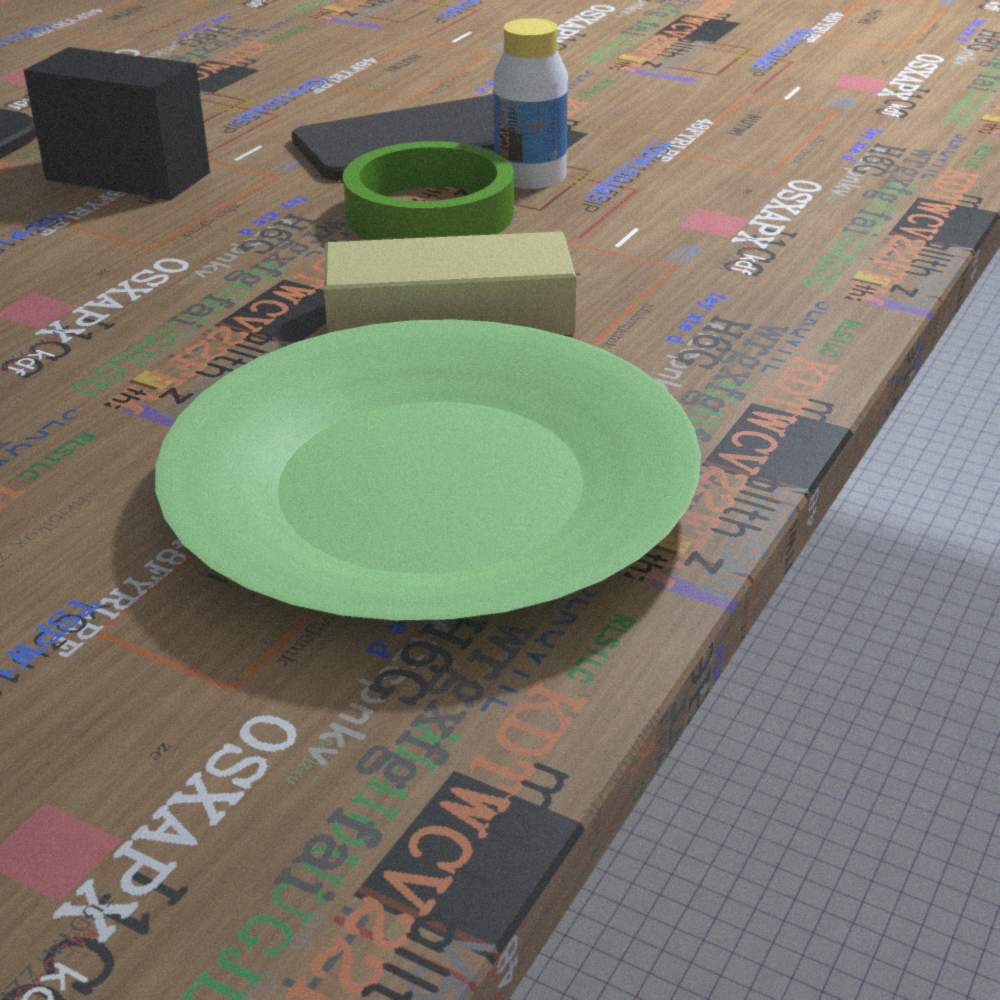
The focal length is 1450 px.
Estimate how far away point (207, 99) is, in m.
0.97
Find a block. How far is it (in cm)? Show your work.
Location: (452, 281)
Edges: (324, 284), (575, 284)
Span in pixels = 575 - 324 = 251 px
True span: about 11.6 cm
Depth = focal length * true span / span in pixels = 1450 * 11.6 / 251 = 67.0 cm
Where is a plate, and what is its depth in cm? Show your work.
Location: (427, 469)
Edges: (156, 470), (699, 470)
Span in pixels = 699 - 156 = 543 px
True span: about 21.2 cm
Depth = focal length * true span / span in pixels = 1450 * 21.2 / 543 = 56.6 cm
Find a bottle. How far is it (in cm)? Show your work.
Location: (531, 104)
Edges: (530, 19), (530, 188)
Span in pixels = 188 - 19 = 169 px
True span: about 9.3 cm
Depth = focal length * true span / span in pixels = 1450 * 9.3 / 169 = 79.8 cm
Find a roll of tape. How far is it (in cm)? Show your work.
Location: (428, 172)
Edges: (344, 193), (513, 185)
Span in pixels = sqrt((513 - 344)^2 + (193 - 185)^2) = 169 px
True span: about 9.1 cm
Depth = focal length * true span / span in pixels = 1450 * 9.1 / 169 = 78.1 cm
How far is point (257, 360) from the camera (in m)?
0.64
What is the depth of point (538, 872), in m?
0.43
